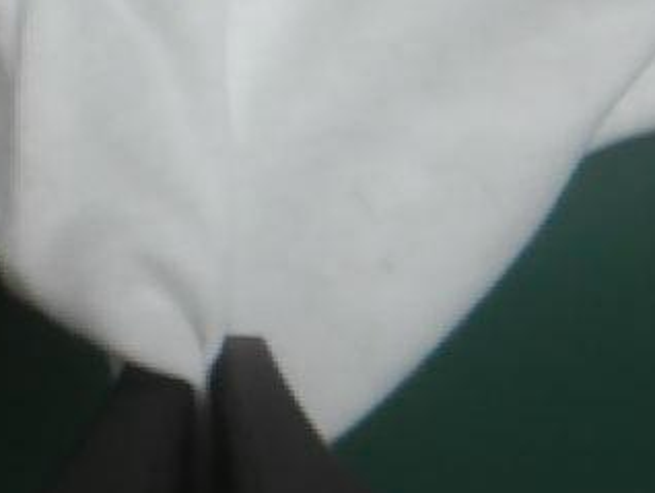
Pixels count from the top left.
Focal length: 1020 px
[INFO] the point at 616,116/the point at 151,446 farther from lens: The point at 616,116.
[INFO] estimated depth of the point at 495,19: 17.7 cm.
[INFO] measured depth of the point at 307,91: 17.1 cm.
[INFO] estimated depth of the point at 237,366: 10.7 cm.
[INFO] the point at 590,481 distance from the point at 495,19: 9.8 cm.
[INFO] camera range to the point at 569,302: 20.8 cm.
